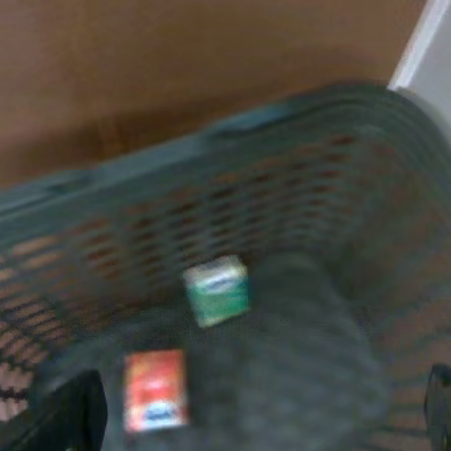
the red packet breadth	2.3 inches.
